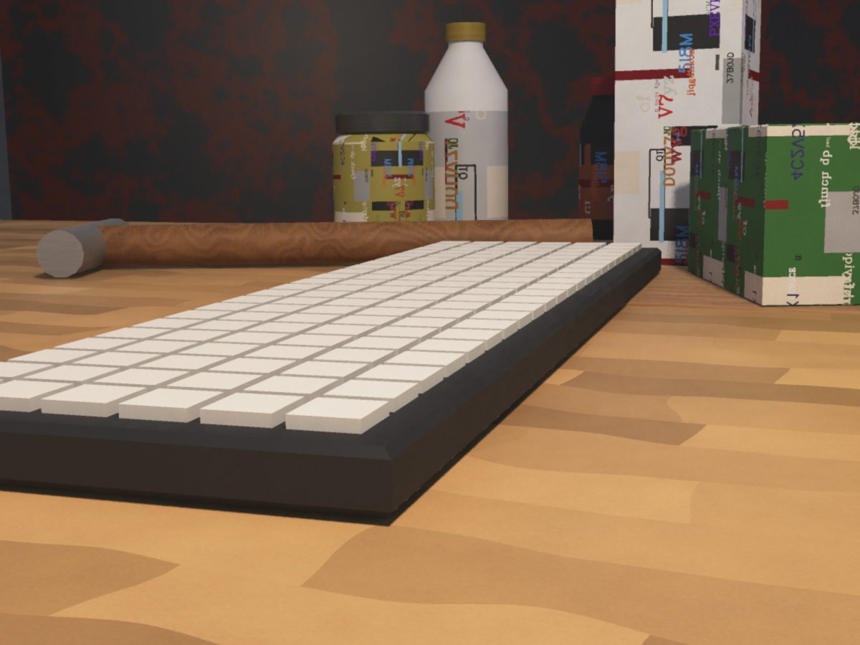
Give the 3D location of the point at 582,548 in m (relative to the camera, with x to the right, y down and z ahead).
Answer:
(0.027, 0.040, 0.200)

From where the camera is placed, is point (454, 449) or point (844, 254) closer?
point (454, 449)

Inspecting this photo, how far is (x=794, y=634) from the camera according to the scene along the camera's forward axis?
0.537 ft

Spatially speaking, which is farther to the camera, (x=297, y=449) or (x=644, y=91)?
(x=644, y=91)

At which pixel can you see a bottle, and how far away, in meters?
(469, 129), 0.835 meters

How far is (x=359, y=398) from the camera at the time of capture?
241 millimetres

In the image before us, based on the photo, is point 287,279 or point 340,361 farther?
point 287,279

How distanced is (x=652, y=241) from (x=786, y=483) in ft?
1.426

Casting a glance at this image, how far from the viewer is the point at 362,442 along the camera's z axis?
21.5cm

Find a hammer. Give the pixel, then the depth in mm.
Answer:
[278, 241], 681 mm

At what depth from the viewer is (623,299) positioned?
486 mm

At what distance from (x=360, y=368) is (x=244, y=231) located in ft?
1.398

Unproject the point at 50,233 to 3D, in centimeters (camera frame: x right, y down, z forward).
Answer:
(-21.2, -4.9, 63.9)

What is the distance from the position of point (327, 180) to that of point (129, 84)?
57.8cm

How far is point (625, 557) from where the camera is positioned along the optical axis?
7.68 inches

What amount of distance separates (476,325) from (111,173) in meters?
2.875

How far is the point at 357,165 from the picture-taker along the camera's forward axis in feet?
2.462

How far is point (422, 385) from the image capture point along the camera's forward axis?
0.257 metres

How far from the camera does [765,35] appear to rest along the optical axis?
3186 millimetres
